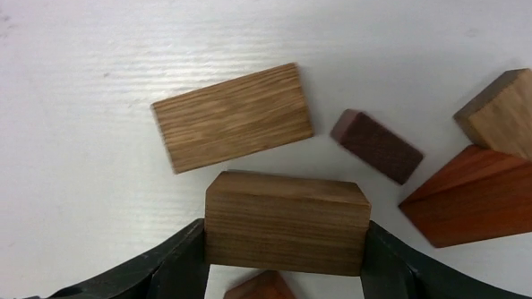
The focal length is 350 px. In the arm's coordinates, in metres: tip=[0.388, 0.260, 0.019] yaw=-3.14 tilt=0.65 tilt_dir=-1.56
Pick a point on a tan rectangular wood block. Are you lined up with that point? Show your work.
Tan rectangular wood block: at (287, 217)
Going straight down, the gripper lands at: (283, 227)
Error right in the image ≈ 0.001 m
Error up in the image ≈ 0.011 m
Image right, in the arm's axes = (cos(yaw), sin(yaw)) = (cos(-3.14), sin(-3.14)) = (-1.000, -0.002)
Image up, in the arm's axes = (-sin(yaw), cos(yaw)) = (0.002, -1.000)
Move = error right × image right + error up × image up = 0.001 × (-1.000, -0.002) + 0.011 × (0.002, -1.000) = (-0.001, -0.011) m
Target = tip + move = (0.388, 0.260) + (-0.001, -0.011) = (0.387, 0.249) m
Length of the move = √((-0.001)² + (-0.011)²) = 0.011 m
Lined up (within 0.02 m)? 0.011 < 0.02, so yes
